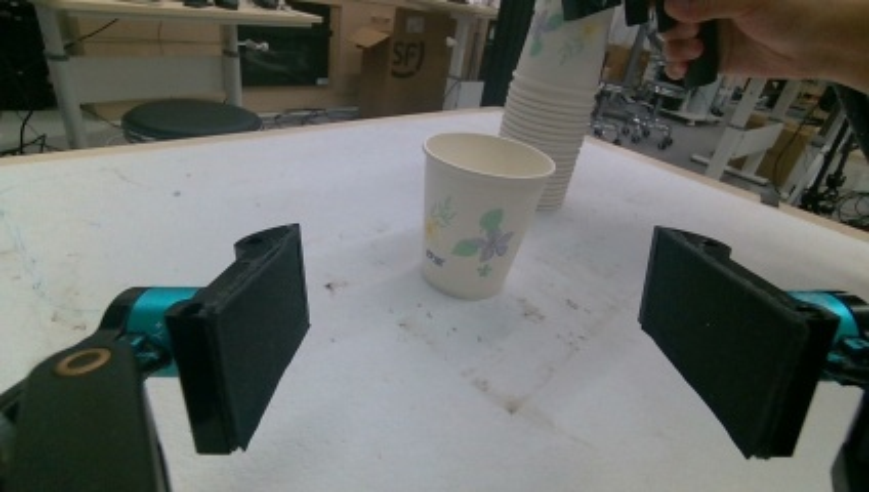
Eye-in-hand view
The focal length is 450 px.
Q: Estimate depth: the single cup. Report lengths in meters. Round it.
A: Estimated at 0.23 m.
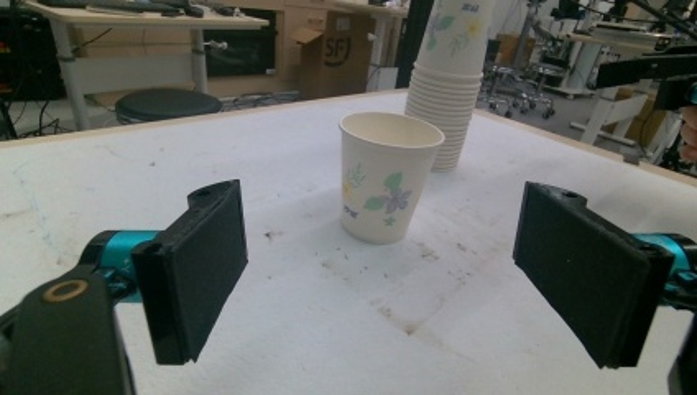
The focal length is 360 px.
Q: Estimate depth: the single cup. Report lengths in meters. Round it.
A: Estimated at 0.23 m.
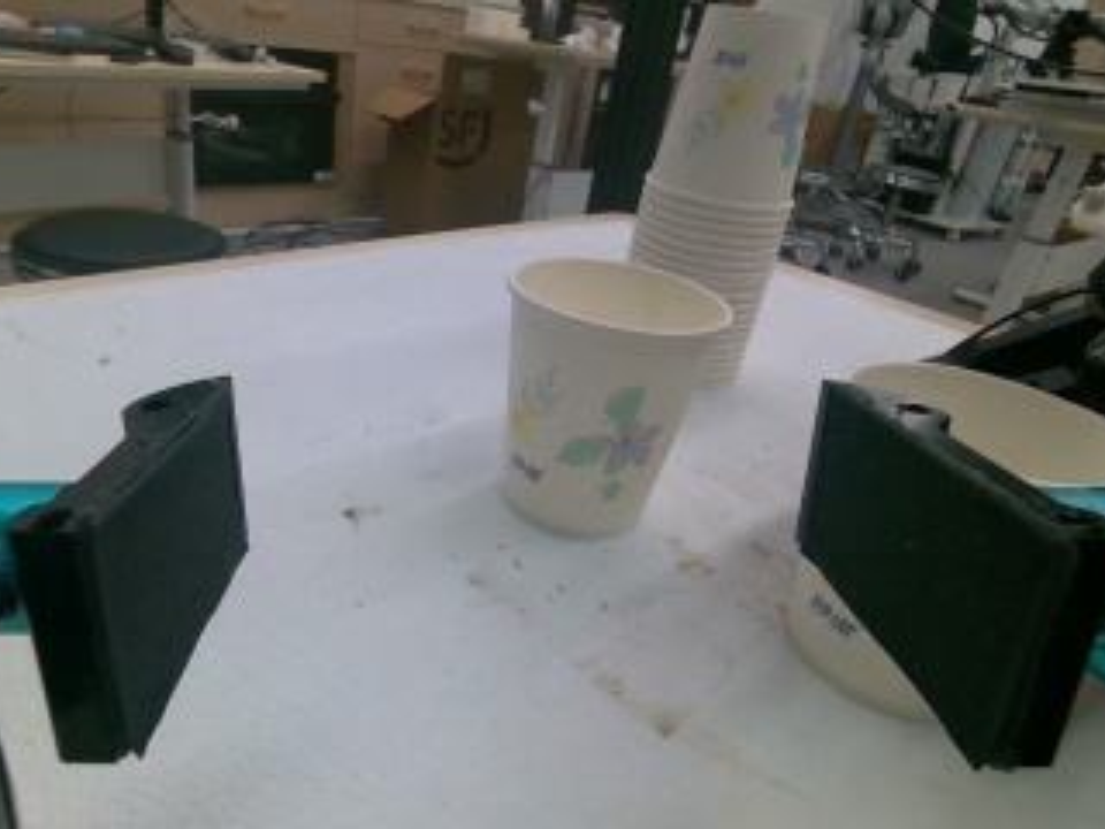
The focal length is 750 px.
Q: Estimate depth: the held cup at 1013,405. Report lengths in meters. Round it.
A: Estimated at 0.21 m.
